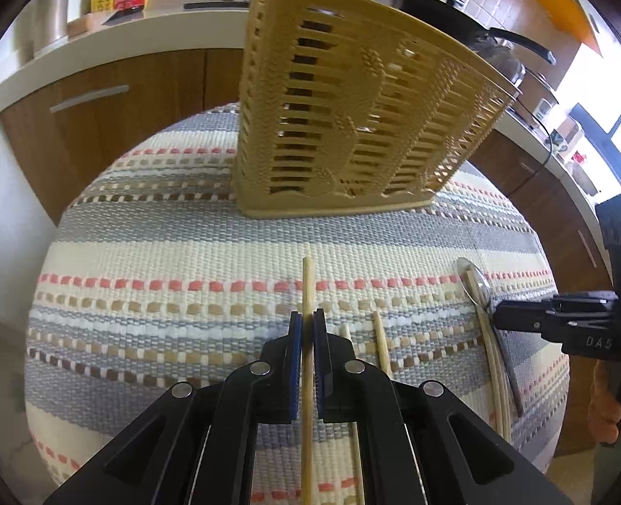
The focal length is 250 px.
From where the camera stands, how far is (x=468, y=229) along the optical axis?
0.749 ft

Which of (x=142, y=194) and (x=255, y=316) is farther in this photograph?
(x=142, y=194)

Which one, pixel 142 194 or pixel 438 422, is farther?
pixel 142 194

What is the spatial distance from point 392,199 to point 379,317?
0.319ft

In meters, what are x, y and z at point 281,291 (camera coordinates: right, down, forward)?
(-0.017, 0.024, 0.149)

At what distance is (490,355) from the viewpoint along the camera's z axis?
15.7 centimetres

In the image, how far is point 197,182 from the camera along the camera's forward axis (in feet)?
0.573

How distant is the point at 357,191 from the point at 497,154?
0.528m

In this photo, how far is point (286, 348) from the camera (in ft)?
0.299

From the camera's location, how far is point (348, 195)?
0.174 metres

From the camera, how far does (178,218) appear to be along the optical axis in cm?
15.6

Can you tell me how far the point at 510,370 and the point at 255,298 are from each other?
0.756ft

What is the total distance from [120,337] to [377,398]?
5.40 inches

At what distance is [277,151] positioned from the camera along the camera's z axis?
0.420ft

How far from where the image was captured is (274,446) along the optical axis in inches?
4.04

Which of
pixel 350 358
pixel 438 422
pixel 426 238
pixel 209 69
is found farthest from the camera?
pixel 209 69

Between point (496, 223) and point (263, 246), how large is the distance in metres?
0.280

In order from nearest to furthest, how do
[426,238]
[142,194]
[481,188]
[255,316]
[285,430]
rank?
1. [285,430]
2. [255,316]
3. [142,194]
4. [426,238]
5. [481,188]

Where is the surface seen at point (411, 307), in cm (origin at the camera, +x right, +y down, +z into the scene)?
(7.1, 3.9, 16.4)

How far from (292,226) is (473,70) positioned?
0.517 ft

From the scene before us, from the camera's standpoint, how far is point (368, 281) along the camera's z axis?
16.6 cm

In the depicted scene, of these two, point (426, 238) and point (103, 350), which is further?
point (426, 238)

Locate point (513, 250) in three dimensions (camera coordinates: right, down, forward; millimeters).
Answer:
(254, -4, 240)
